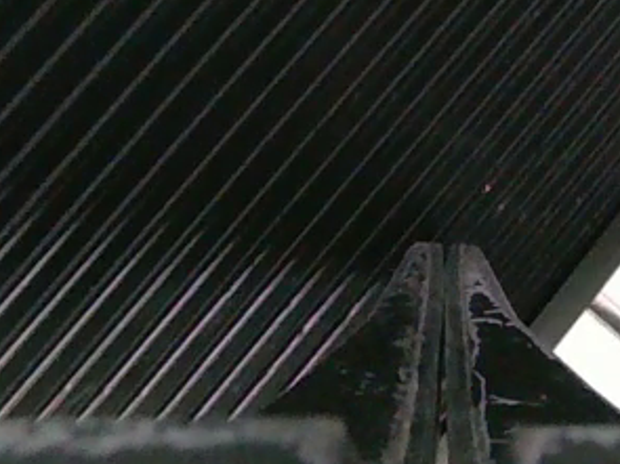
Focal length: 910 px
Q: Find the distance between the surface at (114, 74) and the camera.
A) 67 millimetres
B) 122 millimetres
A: B
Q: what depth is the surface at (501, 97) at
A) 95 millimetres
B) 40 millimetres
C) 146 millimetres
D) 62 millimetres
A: C
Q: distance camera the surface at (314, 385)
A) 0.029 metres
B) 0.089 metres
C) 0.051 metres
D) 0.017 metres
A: B
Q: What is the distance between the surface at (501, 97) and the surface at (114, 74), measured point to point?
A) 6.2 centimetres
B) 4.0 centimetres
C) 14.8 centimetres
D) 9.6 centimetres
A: A
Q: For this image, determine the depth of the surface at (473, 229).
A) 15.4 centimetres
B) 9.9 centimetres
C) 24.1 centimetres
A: A
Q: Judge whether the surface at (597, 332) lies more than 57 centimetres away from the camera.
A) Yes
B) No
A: B
